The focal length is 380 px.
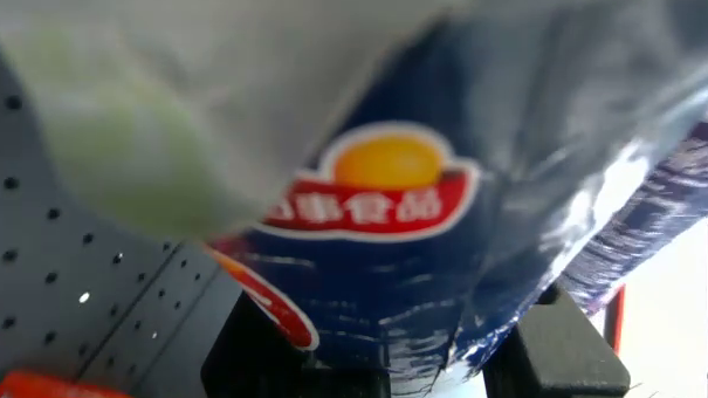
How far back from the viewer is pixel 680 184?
5.43 inches

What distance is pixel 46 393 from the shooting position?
17.9 centimetres

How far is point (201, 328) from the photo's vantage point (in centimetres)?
30.0

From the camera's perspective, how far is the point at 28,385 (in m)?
0.178

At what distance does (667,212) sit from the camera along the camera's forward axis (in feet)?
0.492

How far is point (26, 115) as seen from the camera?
0.168 m

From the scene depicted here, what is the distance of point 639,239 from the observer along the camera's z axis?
0.549ft
